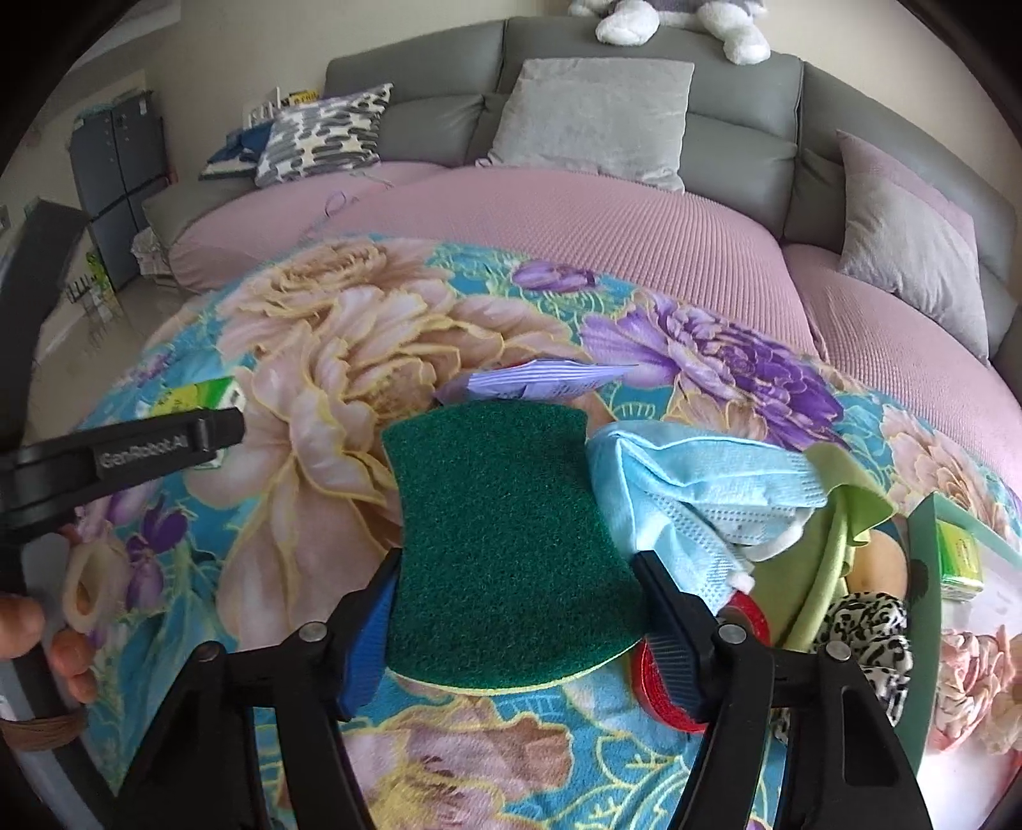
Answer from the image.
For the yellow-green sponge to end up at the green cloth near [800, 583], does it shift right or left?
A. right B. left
A. right
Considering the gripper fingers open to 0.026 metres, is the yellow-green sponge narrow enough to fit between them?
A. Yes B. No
B. No
